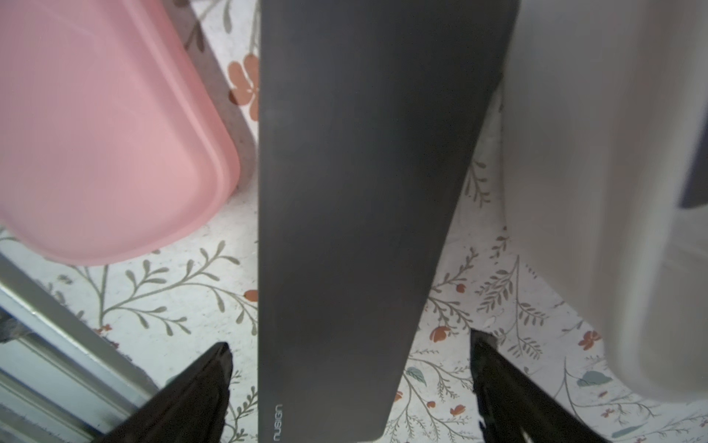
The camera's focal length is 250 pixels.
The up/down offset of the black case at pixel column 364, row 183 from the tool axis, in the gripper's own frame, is 6.1 cm up.
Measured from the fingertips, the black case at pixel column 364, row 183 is 6.3 cm away.
